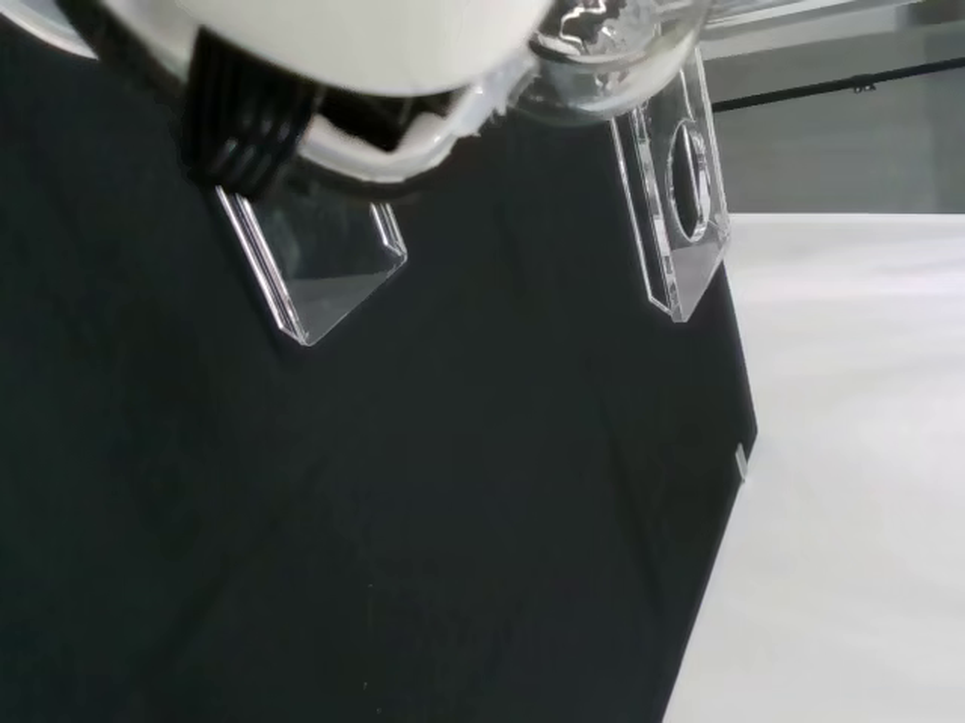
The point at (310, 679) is 0.0 centimetres above the table.
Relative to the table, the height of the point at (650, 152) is 17.8 centimetres.
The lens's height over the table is 30.3 centimetres.
